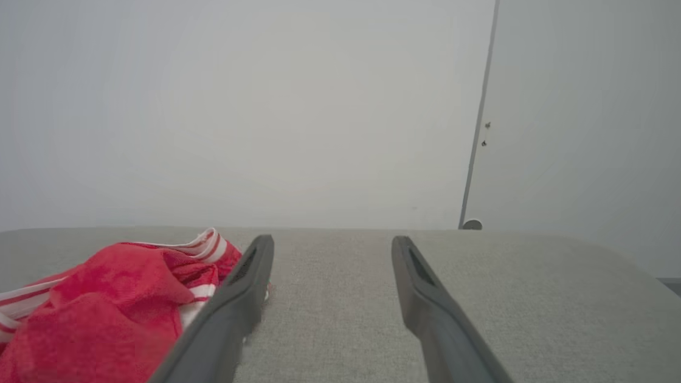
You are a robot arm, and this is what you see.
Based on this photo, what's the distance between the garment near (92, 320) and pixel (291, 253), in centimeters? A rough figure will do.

23 cm

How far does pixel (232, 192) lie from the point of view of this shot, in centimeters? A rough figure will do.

62 cm

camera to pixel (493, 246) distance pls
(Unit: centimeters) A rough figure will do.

41 cm

